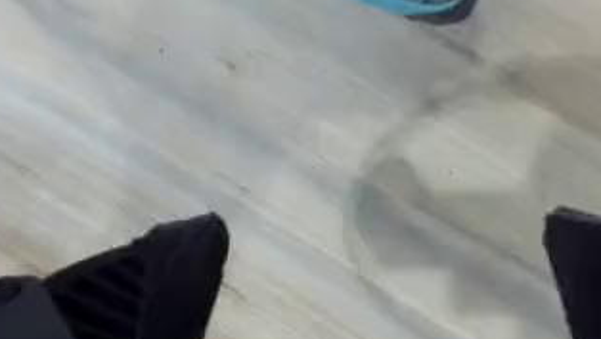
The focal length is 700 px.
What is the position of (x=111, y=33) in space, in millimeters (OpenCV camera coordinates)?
(-114, -83, 447)

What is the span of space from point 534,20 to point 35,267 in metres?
0.357

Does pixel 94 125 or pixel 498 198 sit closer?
pixel 498 198

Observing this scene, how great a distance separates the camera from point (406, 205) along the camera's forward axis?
41.8 centimetres

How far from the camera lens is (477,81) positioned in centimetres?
39.6

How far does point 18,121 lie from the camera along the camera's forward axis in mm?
472

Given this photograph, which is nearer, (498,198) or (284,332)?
(498,198)

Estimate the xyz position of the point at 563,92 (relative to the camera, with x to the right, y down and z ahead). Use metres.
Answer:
(0.149, -0.044, 0.385)

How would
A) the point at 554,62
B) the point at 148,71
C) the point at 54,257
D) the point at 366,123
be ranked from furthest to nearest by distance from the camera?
the point at 54,257, the point at 148,71, the point at 366,123, the point at 554,62

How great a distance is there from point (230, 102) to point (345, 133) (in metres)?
0.073

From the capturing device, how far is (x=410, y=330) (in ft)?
1.409

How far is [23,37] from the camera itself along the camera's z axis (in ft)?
1.516

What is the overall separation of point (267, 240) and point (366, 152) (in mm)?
85

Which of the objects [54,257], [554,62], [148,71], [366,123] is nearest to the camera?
[554,62]

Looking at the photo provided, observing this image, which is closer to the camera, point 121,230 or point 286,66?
point 286,66

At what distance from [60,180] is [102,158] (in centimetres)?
3.4

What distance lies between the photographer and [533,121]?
0.392 metres

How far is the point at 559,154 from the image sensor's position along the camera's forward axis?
391mm

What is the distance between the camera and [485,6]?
389 millimetres

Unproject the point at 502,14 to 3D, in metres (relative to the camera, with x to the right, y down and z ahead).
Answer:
(0.114, -0.088, 0.387)

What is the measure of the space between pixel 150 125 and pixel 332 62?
122 millimetres

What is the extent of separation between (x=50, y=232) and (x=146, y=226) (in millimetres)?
67

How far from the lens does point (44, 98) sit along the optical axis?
1.526 feet
